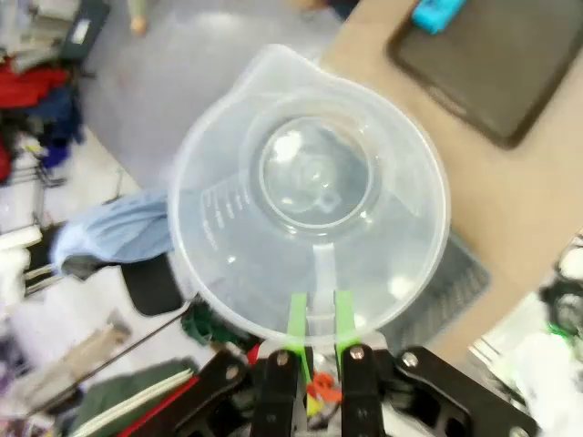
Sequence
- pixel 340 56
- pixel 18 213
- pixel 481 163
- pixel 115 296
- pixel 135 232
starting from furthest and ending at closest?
pixel 18 213 > pixel 115 296 > pixel 135 232 > pixel 340 56 > pixel 481 163

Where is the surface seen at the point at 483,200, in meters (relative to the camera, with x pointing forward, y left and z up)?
(0.520, -0.334, 0.041)

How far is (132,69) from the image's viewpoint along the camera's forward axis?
6.283 ft

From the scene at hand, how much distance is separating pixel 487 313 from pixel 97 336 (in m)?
2.908

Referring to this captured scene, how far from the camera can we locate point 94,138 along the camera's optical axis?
2.218m

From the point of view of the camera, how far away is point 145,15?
173.1 centimetres

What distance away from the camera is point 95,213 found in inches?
51.36

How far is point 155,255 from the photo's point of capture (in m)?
1.495

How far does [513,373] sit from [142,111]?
231.7cm

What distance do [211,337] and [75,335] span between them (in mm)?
2505

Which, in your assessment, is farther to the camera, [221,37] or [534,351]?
[221,37]

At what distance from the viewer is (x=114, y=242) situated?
4.240 ft

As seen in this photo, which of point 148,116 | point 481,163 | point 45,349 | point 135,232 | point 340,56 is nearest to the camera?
point 481,163

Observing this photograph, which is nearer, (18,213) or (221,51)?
(221,51)

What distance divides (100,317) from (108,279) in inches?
21.22

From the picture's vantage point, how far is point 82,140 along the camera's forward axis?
2.285m

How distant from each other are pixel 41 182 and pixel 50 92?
92.6 centimetres

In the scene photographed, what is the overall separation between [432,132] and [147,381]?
4.128 feet

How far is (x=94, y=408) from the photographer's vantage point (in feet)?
3.042

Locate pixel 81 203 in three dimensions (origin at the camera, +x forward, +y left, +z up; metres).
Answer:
(2.455, 1.838, 0.175)

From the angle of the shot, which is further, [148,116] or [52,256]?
[148,116]

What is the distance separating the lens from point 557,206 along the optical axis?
0.462 m

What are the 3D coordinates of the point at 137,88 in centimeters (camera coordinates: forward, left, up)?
(193.0, 105.6, 90.8)
